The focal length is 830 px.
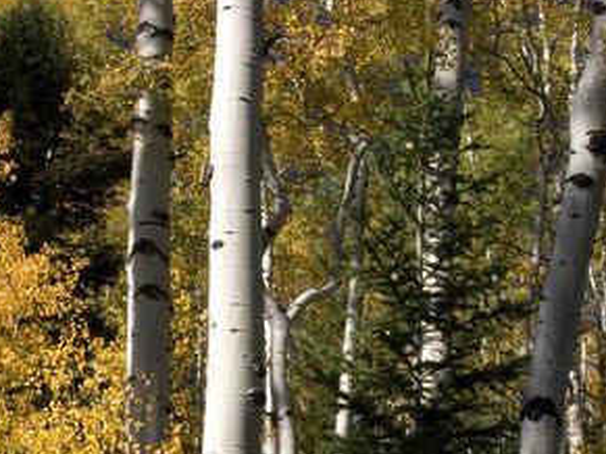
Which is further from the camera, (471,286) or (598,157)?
(471,286)

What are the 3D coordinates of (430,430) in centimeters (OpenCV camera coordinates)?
(59, 95, 387)

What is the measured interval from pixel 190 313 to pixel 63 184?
5516 millimetres

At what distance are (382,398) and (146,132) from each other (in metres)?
1.72

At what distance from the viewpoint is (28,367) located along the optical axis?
8016mm

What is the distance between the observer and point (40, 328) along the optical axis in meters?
9.52

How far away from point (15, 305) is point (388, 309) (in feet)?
18.2

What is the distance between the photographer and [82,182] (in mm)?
13919

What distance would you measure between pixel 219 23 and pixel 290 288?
8.77 metres

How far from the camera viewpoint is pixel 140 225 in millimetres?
3803

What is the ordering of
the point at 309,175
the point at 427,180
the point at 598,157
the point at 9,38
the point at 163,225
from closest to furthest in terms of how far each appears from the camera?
the point at 598,157 < the point at 163,225 < the point at 427,180 < the point at 309,175 < the point at 9,38

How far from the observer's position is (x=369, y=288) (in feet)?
13.8

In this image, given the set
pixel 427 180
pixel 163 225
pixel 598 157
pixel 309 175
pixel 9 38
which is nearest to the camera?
pixel 598 157

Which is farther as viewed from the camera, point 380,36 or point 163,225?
point 380,36

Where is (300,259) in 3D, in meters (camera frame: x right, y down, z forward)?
(-0.03, 0.43, 10.87)

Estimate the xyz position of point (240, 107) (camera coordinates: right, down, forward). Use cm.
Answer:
(-25, -47, 331)

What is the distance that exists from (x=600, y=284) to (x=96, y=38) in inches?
392

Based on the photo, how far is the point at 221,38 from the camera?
3.42 meters

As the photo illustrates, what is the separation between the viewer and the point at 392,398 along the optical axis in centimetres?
403

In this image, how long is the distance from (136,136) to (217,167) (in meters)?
0.94

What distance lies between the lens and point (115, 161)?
14173mm

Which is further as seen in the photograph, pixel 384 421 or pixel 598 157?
pixel 384 421

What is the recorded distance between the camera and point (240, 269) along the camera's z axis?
307cm
